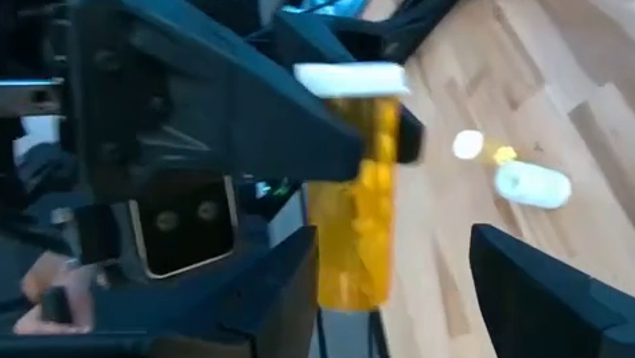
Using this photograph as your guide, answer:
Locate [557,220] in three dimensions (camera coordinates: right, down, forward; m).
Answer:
(0.208, 0.036, 0.360)

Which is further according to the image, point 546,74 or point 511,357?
point 546,74

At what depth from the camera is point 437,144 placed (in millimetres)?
507

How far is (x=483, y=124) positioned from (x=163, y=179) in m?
0.393

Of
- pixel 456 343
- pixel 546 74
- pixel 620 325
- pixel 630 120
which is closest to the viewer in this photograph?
pixel 620 325

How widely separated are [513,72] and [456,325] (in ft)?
0.872

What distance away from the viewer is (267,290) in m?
0.073

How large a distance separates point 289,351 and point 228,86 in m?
0.064

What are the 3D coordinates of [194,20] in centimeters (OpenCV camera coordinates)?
(-3.1, -4.0, 11.2)

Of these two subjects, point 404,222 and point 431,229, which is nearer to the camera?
point 431,229

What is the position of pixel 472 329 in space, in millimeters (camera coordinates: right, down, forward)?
(153, 147, 419)

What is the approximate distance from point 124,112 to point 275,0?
2.865 ft

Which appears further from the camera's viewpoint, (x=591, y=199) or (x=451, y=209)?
(x=451, y=209)

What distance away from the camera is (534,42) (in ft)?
1.339

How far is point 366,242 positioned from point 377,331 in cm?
45.6

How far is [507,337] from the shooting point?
0.083m

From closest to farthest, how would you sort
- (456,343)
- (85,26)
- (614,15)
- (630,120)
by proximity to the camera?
(85,26) → (630,120) → (614,15) → (456,343)

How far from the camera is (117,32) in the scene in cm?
11.4

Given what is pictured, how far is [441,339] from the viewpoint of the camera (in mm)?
451

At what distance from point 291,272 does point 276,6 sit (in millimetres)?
919

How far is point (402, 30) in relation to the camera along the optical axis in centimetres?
55.1

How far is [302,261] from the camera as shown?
3.32 inches

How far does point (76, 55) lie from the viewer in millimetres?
114
